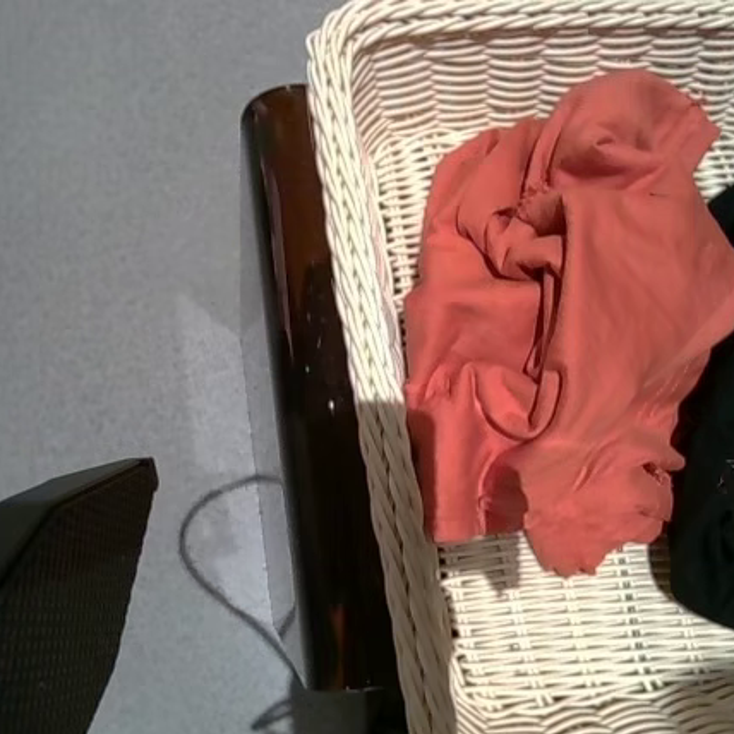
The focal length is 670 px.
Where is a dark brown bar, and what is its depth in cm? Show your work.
Location: (309, 393)
Endpoints: (261, 94), (354, 689)
Span in the image = √((354 − 261)² + (689 − 94)²) = 602 px
Physical span ≈ 26.8 cm
Depth = focal length × physical span ÷ span in the image = 670 × 26.8 ÷ 602 = 29.8 cm
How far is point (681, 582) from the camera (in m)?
0.271
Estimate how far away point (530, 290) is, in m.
0.252
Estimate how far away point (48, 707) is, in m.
0.077
